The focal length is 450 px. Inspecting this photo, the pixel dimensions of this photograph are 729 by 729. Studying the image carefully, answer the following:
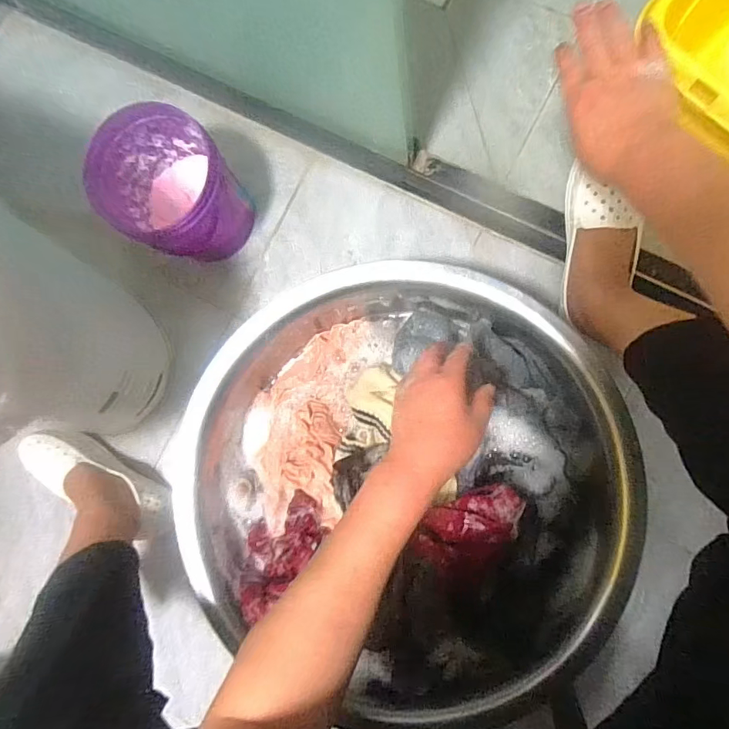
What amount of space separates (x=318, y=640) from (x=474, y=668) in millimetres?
318

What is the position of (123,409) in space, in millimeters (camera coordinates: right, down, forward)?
(-368, 70, 713)

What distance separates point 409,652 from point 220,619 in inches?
9.51

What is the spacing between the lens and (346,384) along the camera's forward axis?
652 mm

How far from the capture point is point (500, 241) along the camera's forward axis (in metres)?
0.696

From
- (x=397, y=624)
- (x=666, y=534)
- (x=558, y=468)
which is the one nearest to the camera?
(x=397, y=624)

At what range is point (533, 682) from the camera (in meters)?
0.499

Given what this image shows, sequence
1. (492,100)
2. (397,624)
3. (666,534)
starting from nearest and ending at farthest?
(397,624), (666,534), (492,100)

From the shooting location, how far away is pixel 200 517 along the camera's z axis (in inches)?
22.91

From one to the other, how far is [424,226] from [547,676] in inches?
24.76

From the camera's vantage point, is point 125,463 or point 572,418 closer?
point 572,418

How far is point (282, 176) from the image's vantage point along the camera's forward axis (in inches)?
30.26

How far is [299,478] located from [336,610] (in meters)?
0.306

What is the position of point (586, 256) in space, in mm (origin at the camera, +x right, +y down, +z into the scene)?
(275, -133, 544)

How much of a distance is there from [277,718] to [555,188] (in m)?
0.718

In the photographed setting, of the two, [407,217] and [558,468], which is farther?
[407,217]

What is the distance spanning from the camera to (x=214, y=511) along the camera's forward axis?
0.601 m

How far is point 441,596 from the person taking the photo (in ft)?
1.656

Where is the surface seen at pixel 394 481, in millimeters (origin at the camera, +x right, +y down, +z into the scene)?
(25, 95, 363)

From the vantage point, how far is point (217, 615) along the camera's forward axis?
574 millimetres

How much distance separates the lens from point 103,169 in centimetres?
64.3

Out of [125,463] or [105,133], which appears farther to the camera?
[125,463]

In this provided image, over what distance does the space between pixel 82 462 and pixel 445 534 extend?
571 millimetres
